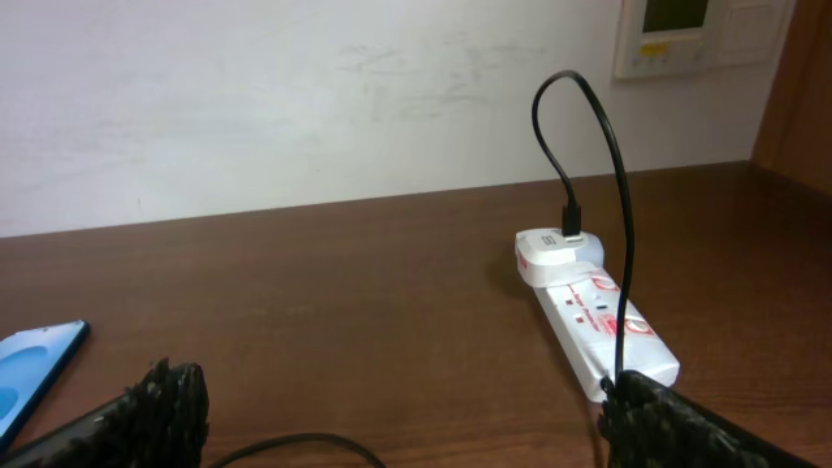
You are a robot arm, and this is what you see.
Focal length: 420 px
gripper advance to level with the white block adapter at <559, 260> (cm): 24.3
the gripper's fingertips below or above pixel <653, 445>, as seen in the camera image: above
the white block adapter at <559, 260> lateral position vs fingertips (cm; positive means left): -12.3
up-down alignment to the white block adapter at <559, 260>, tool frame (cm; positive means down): 9.8
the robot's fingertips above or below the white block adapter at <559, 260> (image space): below
